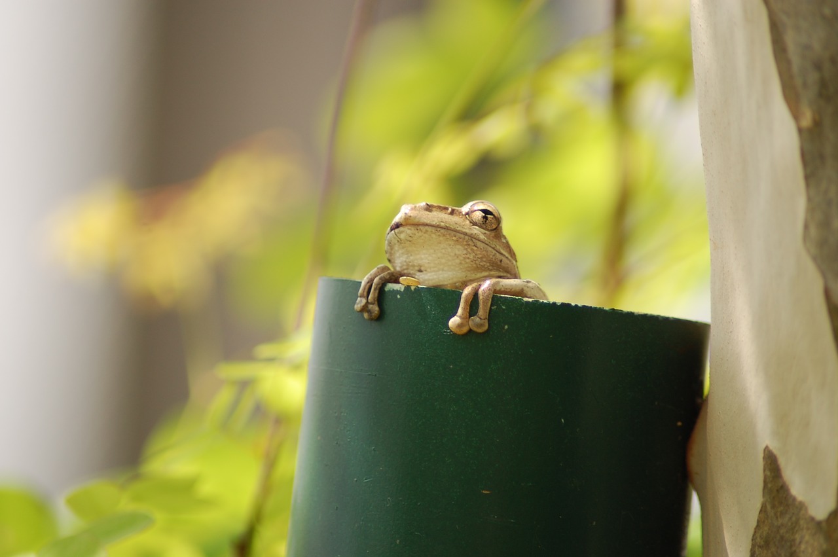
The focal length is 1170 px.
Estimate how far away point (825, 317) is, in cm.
21.8
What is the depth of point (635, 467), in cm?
25.6
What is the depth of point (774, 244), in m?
0.228
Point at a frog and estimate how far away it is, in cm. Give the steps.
Pixel: (450, 260)
Edge pixels: (385, 254), (541, 287)
Span in the image = √((541 - 385)² + (287 - 254)²) = 159 px
Real span ≈ 3.8 cm
Distance from the camera = focal length · real span / span in the image = 1170 · 3.8 / 159 = 28.0 cm
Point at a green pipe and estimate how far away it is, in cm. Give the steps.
Pixel: (493, 429)
Edge pixels: (302, 432), (694, 422)
Span in the image = √((694 - 302)² + (432 - 422)²) = 392 px
Real span ≈ 8.4 cm
Distance from the camera = focal length · real span / span in the image = 1170 · 8.4 / 392 = 25.1 cm
